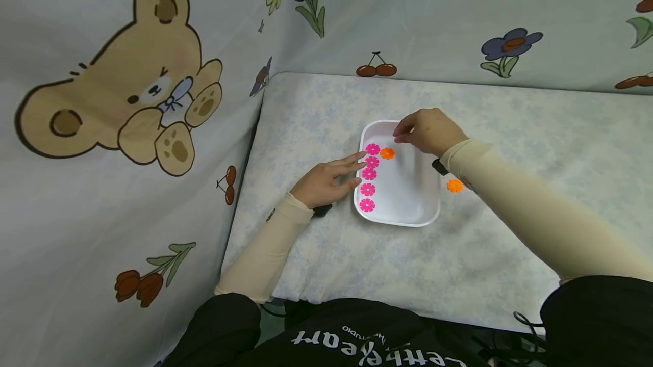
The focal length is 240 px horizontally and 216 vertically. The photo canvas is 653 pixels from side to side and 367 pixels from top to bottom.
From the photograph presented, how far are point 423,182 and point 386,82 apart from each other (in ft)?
1.010

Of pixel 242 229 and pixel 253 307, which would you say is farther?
pixel 242 229

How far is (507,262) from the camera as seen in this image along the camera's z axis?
465mm

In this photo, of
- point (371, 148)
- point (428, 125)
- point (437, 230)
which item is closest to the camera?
point (428, 125)

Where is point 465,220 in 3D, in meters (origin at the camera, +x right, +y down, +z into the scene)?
(0.292, 0.086, 0.494)

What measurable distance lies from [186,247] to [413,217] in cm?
42.5

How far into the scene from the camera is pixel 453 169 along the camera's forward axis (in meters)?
0.363

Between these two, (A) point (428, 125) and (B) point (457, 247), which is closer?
(A) point (428, 125)

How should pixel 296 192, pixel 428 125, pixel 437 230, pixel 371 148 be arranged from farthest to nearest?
pixel 371 148 → pixel 437 230 → pixel 296 192 → pixel 428 125

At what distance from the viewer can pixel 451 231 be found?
0.489 metres

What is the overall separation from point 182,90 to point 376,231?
0.427 metres

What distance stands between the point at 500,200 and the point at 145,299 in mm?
490

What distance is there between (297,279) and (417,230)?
27.0cm

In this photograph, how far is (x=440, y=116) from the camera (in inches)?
15.69

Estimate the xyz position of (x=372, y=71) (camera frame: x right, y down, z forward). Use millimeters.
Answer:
(125, -316, 607)

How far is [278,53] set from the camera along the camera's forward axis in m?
0.589

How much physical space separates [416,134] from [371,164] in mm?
144

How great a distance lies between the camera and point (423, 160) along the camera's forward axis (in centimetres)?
54.6

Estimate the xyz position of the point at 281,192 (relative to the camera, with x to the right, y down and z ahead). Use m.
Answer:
(-0.095, 0.023, 0.540)

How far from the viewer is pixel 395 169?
54.1 centimetres

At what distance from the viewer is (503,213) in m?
0.326

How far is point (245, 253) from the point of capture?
1.452 feet

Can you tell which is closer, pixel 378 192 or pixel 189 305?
pixel 189 305
